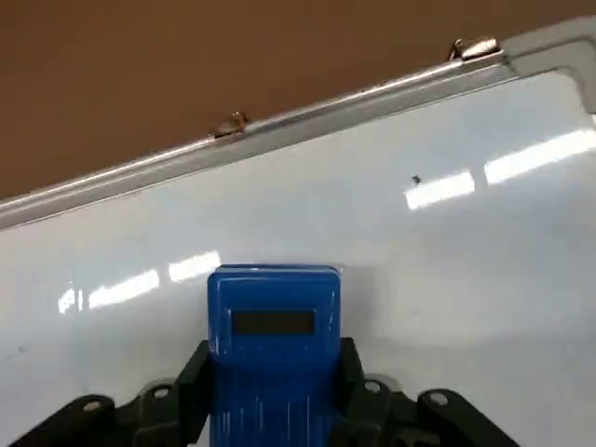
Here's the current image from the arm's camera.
Operator: Where along the depth axis is the blue eraser at (274, 320), counting from the camera? (Unit: cm) Answer in JSON.
Robot: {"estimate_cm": 13.1}
Operator: I'd like to know the distance between the spot at (74, 39) and the blue eraser at (274, 320). (Unit: cm) Answer in JSON.
Robot: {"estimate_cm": 21.1}
Operator: How far is the spot at (354, 219) from where the picture was taken? (Unit: cm) Answer in JSON.
Robot: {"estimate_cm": 16.9}
Operator: Estimate how far from the lens the spot at (138, 54) is. (Unit: cm) Answer in JSON.
Robot: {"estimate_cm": 20.6}
Operator: From where this photo was taken, how far away is the spot at (392, 129)? (Unit: cm) Answer in JSON.
Robot: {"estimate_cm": 16.9}
Operator: Estimate the distance between the camera and the spot at (364, 28). (Unit: cm) Answer in JSON.
Robot: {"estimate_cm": 18.3}
Operator: If I'm looking through this camera, how far away is the spot at (145, 35)? (Unit: cm) Answer in JSON.
Robot: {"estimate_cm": 20.6}
Operator: which one is more distant the spot at (74, 39) or the spot at (372, 40)
Answer in JSON.
Robot: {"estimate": "spot at (74, 39)"}
